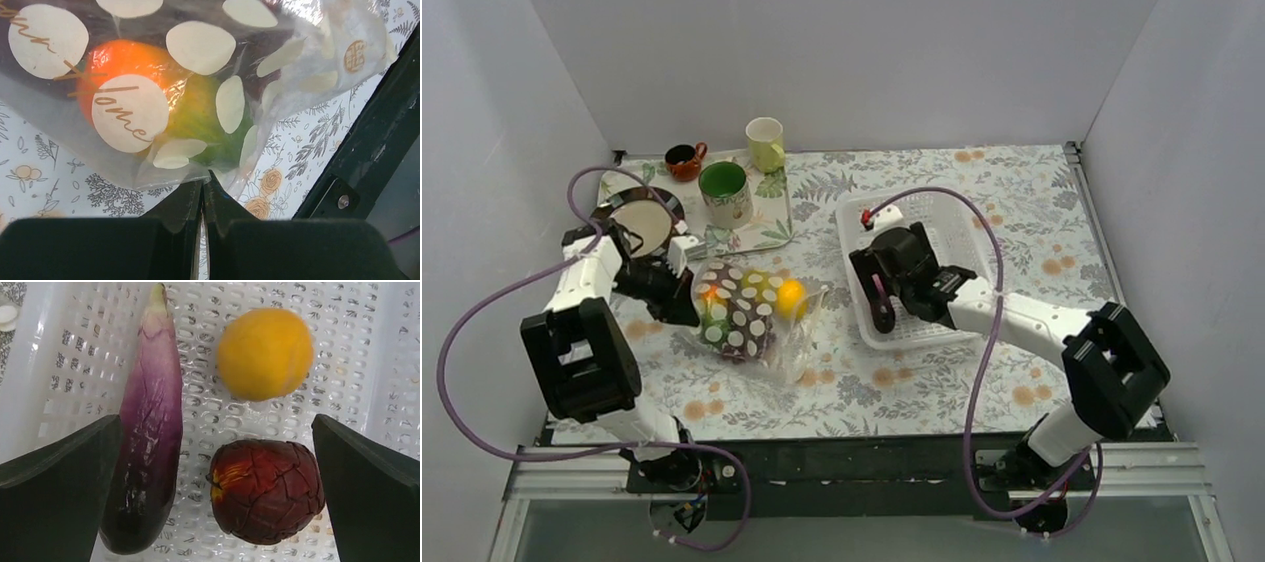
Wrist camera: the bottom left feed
[request] my fingertips and the purple eggplant located at (x=149, y=453): how far apart, in inches?
[reply] 2.3
[request] What's the forward offset of the round yellow-orange fruit located at (x=265, y=354) from the fingertips along the tool axis, in inches?
[reply] 2.4
[request] does the tool need to go right to center on the round yellow-orange fruit located at (x=265, y=354)
[reply] yes
[request] distance from fingertips to the dark red fruit located at (x=267, y=491), in inches?
[reply] 2.5
